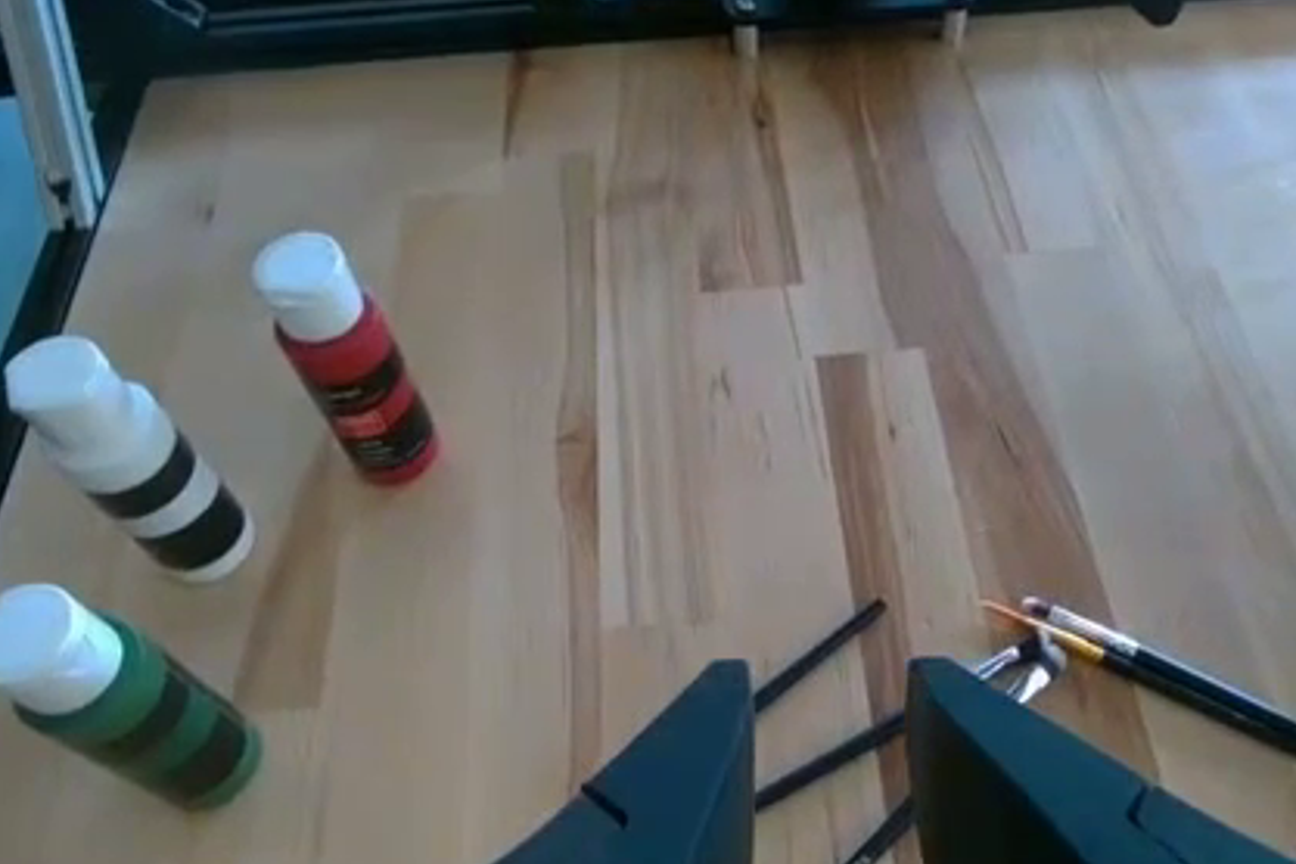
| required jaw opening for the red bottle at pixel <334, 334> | 3.2 cm |
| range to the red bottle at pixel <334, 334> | 31.4 cm |
